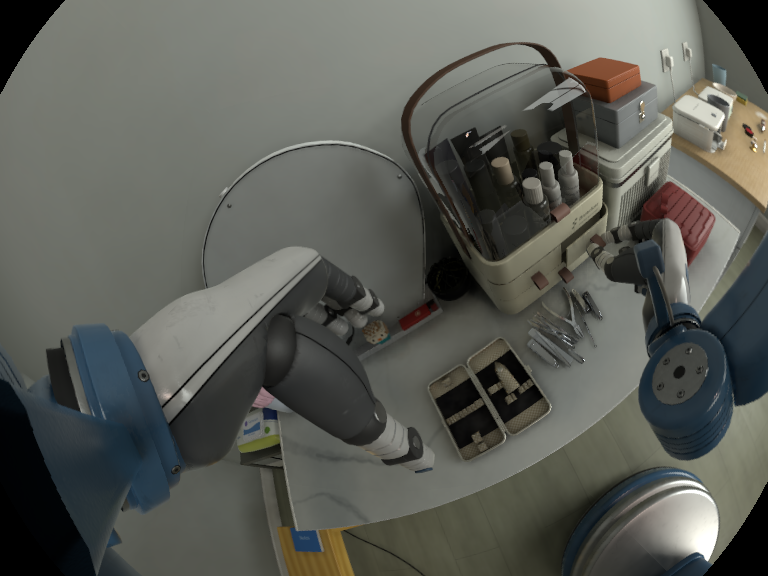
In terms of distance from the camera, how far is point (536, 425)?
0.970ft

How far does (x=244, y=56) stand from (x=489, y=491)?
1399 mm

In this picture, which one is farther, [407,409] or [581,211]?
[407,409]

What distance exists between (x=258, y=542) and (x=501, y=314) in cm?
181.3

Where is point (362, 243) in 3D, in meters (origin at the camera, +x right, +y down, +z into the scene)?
(-0.031, -0.064, 0.370)

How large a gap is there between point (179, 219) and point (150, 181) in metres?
0.083

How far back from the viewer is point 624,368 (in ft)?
0.830

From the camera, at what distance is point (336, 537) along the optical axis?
60.4cm

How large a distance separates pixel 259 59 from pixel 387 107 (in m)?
0.193

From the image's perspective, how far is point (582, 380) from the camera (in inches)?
11.34

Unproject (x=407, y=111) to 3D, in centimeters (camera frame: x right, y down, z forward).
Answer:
(2.3, -17.6, 21.6)

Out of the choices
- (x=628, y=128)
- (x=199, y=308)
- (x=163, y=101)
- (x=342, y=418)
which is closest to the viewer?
(x=199, y=308)

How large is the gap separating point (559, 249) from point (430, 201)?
233mm

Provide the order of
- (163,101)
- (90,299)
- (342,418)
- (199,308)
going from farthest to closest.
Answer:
(90,299) > (163,101) > (342,418) > (199,308)

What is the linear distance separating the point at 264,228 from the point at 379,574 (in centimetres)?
152.6

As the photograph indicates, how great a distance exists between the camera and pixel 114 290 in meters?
0.328

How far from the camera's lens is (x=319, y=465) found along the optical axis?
0.445m

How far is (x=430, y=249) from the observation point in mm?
510

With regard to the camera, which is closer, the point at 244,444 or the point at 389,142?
the point at 389,142

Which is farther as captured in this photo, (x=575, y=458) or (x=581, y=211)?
(x=575, y=458)

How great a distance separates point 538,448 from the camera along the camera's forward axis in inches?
10.83

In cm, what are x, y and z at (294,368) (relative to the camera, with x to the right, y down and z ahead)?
(-3.5, 3.2, 9.4)

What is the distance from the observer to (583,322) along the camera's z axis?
328 millimetres
